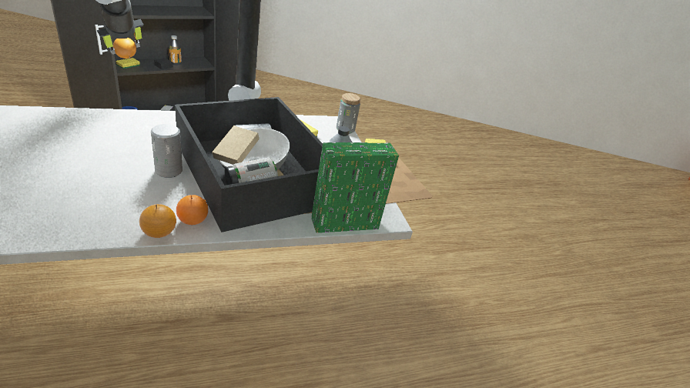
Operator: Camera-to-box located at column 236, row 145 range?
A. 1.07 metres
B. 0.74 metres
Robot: A
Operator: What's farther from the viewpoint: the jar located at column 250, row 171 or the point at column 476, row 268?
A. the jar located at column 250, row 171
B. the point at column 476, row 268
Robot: B
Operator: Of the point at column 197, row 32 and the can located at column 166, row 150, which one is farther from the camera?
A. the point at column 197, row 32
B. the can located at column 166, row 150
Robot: A
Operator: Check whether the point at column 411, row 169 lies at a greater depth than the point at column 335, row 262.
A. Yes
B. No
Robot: A
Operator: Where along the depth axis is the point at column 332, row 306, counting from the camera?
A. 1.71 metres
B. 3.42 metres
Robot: A
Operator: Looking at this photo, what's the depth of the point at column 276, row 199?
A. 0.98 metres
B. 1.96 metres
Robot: A
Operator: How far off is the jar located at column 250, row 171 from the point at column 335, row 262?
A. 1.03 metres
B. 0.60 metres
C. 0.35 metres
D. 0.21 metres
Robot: A
